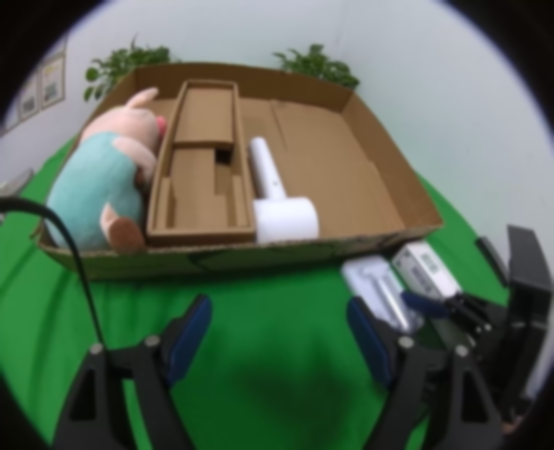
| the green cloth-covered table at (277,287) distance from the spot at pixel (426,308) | 16.7 cm |
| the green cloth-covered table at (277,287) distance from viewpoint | 20.0 cm |
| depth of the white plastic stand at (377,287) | 21.1 cm |
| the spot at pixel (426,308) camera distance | 18.0 cm |
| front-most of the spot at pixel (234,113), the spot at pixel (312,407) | The spot at pixel (312,407) |
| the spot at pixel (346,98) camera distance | 37.6 cm |
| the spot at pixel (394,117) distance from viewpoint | 65.0 cm |
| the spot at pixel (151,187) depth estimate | 15.3 cm |
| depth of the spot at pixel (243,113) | 31.7 cm |
